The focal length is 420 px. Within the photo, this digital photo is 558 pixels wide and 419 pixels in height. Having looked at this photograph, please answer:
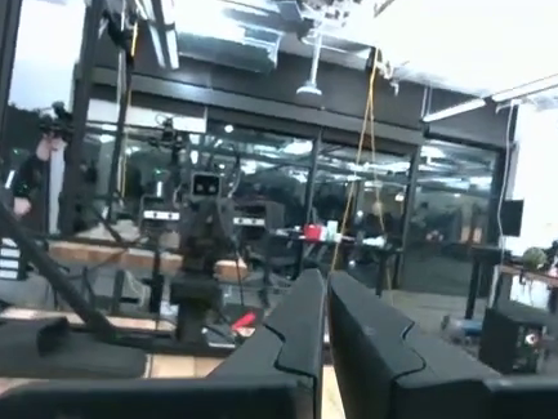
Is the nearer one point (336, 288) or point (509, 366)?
point (336, 288)

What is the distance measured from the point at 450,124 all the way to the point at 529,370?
2945 mm

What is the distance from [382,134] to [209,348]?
15.316 ft

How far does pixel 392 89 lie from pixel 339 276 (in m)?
5.372

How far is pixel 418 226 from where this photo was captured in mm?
5091

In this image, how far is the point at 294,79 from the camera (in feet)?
16.336

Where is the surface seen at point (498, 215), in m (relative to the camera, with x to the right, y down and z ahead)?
(2.326, 0.068, 4.351)

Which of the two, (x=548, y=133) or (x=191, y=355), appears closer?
(x=191, y=355)

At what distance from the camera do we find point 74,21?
3876 millimetres

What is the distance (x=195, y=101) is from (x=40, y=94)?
1.621 m

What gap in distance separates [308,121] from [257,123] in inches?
24.06

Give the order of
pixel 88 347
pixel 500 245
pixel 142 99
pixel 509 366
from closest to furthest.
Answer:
pixel 88 347, pixel 509 366, pixel 500 245, pixel 142 99

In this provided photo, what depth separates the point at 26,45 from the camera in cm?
377.3

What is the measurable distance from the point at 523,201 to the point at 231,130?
3.256 meters

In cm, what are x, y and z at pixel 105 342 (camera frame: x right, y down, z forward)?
(-29.8, 22.8, 72.4)

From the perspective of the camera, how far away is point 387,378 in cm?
6.3

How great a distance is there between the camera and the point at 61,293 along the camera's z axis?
27.88 inches

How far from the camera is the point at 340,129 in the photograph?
16.536 ft

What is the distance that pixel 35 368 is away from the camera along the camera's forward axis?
58.8 cm

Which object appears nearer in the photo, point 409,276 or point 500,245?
point 500,245

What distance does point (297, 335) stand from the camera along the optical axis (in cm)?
7.0

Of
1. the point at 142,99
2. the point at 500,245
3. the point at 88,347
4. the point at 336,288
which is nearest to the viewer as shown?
the point at 336,288

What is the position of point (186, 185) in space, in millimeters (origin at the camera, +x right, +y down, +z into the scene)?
(-145, -38, 667)
